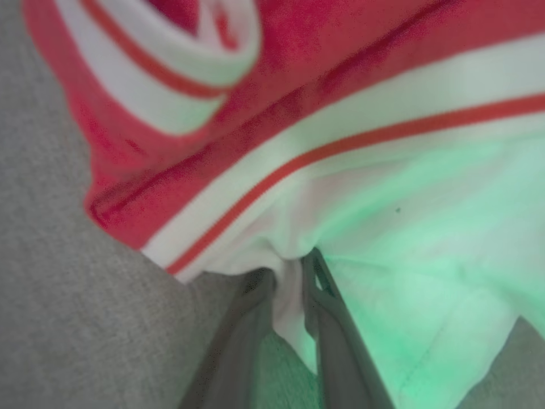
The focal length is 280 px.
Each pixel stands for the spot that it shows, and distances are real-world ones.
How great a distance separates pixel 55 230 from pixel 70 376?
5.0 cm

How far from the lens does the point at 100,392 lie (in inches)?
3.75

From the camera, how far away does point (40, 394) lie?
94mm

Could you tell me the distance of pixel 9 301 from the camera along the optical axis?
0.299 ft

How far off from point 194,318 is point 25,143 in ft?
0.252

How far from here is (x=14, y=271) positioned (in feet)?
0.297

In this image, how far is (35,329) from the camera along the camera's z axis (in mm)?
92

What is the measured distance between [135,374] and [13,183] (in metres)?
0.074

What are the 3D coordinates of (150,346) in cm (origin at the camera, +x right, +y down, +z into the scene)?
(-4.1, 4.8, 9.6)

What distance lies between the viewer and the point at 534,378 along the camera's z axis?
0.387 feet

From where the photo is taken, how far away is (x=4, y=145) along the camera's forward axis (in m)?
0.088

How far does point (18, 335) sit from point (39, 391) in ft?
0.069

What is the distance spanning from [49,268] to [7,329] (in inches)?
1.01

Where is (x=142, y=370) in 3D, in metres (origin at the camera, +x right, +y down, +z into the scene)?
(-0.044, 0.056, 0.096)

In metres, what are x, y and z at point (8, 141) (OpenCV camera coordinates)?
(-0.083, -0.020, 0.088)

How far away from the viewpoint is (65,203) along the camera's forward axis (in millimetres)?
90

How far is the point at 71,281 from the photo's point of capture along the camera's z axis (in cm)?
9.2
